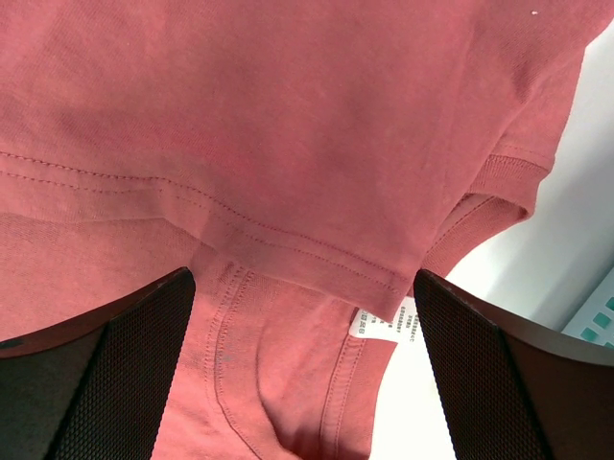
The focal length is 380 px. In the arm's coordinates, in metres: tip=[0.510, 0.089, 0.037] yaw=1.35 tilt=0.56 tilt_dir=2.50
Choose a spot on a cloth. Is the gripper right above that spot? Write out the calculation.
Cloth: at (305, 152)
Going straight down, the gripper lands at: (295, 262)
Offset right in the picture: about 0.005 m
Offset up in the picture: about 0.046 m
Picture right, in the arm's axes = (cos(yaw), sin(yaw)) = (cos(1.35), sin(1.35)) = (0.219, 0.976)
Picture up, in the arm's axes = (-sin(yaw), cos(yaw)) = (-0.976, 0.219)
Move = offset right * picture right + offset up * picture up = 0.005 * (0.219, 0.976) + 0.046 * (-0.976, 0.219) = (-0.044, 0.015) m
Target = tip + move = (0.510, 0.089) + (-0.044, 0.015) = (0.466, 0.104) m
Distance to move = sqrt((-0.044)^2 + 0.015^2) = 0.046 m
Lined up (within 0.02 m)? 0.046 >= 0.02, so no
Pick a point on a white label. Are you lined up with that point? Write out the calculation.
White label: at (367, 326)
Going straight down, the gripper lands at: (295, 262)
Offset right in the picture: about 0.038 m
Offset up in the picture: about -0.042 m
Picture right, in the arm's axes = (cos(yaw), sin(yaw)) = (cos(1.35), sin(1.35)) = (0.219, 0.976)
Picture up, in the arm's axes = (-sin(yaw), cos(yaw)) = (-0.976, 0.219)
Move = offset right * picture right + offset up * picture up = 0.038 * (0.219, 0.976) + (-0.042) * (-0.976, 0.219) = (0.049, 0.028) m
Target = tip + move = (0.510, 0.089) + (0.049, 0.028) = (0.559, 0.117) m
Distance to move = sqrt(0.049^2 + 0.028^2) = 0.056 m
Lined up (within 0.02 m)? 0.056 >= 0.02, so no
